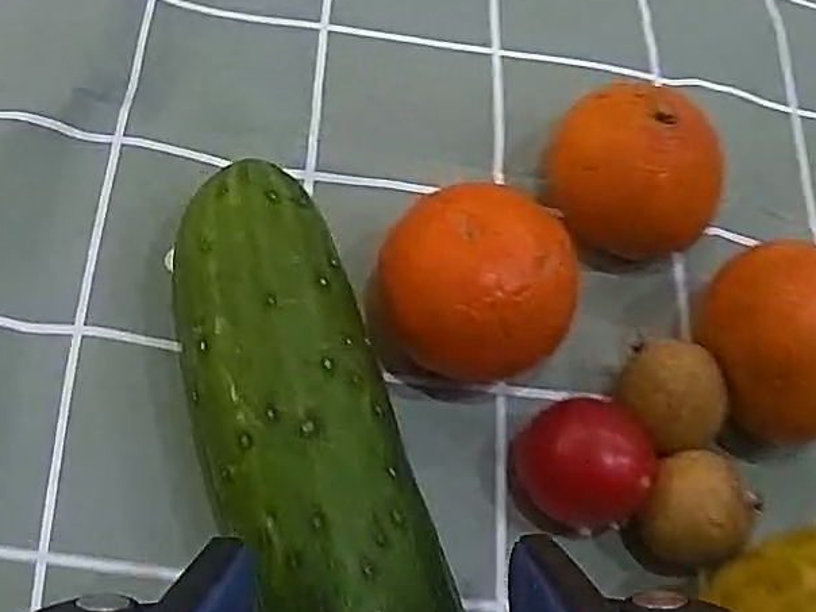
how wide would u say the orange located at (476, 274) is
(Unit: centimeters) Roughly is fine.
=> 4 centimeters.
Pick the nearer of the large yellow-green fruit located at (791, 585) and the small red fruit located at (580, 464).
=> The large yellow-green fruit.
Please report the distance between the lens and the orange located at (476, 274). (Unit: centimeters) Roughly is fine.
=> 20 centimeters.
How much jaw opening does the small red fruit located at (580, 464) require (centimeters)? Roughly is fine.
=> 3 centimeters.
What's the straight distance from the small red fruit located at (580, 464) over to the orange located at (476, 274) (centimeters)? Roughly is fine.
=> 4 centimeters.
